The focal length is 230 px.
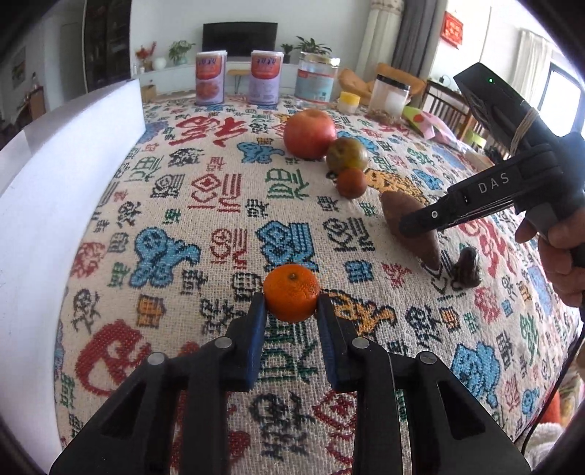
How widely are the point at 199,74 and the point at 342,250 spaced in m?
0.429

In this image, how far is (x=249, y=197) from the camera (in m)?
0.205

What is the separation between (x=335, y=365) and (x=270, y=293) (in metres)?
0.051

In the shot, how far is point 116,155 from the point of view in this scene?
206 mm

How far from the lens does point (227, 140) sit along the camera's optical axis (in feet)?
0.905

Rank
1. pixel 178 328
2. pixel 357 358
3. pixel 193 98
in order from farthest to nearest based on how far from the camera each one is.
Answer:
pixel 193 98
pixel 178 328
pixel 357 358

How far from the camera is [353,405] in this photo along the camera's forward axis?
4.06 inches

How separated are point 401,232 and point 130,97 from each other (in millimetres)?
374

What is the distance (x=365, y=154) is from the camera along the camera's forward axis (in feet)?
0.734

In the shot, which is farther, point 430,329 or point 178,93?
point 178,93

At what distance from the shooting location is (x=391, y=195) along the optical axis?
0.612 feet

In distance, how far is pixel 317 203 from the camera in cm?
21.3

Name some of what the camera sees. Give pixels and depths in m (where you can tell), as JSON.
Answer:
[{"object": "white board", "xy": [55, 204]}, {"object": "counter", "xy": [205, 234], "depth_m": 0.170}]

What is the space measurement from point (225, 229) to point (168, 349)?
0.102 meters

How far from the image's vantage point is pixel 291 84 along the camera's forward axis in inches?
85.04

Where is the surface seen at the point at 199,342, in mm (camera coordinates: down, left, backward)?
(60, 54, -117)

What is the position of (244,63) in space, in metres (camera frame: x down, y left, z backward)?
(-1.996, 0.505, -1.904)

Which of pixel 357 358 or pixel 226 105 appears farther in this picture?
pixel 226 105
